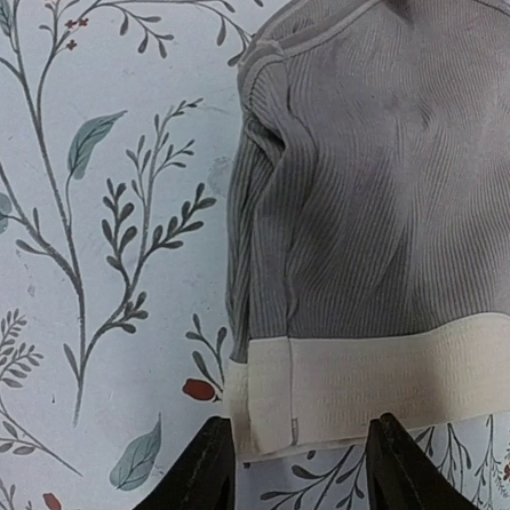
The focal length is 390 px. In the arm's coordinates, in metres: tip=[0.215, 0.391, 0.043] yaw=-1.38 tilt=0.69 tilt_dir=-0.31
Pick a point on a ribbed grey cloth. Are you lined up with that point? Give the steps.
Ribbed grey cloth: at (406, 183)
Where the gripper would land, going straight down: (276, 411)
Gap right in the picture: about 0.050 m
Gap up in the picture: about 0.076 m
Picture right, in the arm's axes = (cos(yaw), sin(yaw)) = (cos(-1.38), sin(-1.38)) = (0.190, -0.982)
Picture up, in the arm's axes = (-sin(yaw), cos(yaw)) = (0.982, 0.190)
Move = gap right * picture right + gap up * picture up = 0.050 * (0.190, -0.982) + 0.076 * (0.982, 0.190) = (0.084, -0.035) m
Target = tip + move = (0.215, 0.391) + (0.084, -0.035) = (0.299, 0.356) m
Length of the move = sqrt(0.084^2 + (-0.035)^2) = 0.091 m
Lined up (within 0.02 m)? 0.091 >= 0.02, so no
